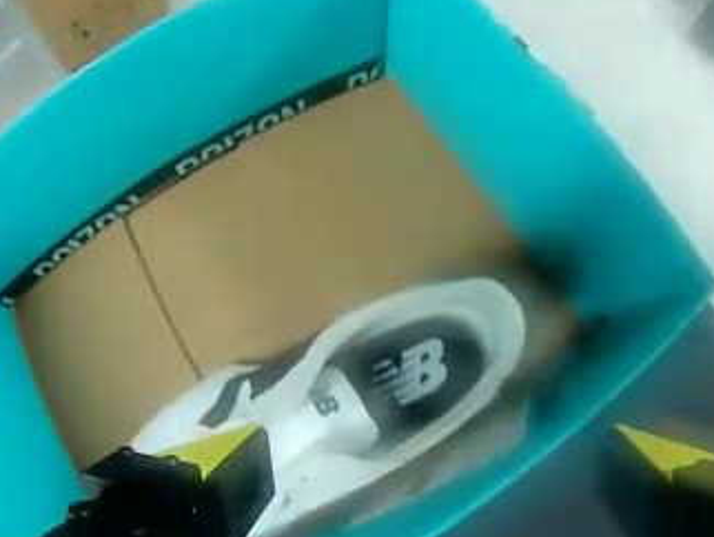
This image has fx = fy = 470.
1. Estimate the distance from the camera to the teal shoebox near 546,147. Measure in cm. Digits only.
24.4
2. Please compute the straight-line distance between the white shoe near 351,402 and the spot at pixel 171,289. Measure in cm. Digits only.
18.4
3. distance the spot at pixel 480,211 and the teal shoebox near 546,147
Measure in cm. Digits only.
10.4
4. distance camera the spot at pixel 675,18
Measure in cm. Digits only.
140.9
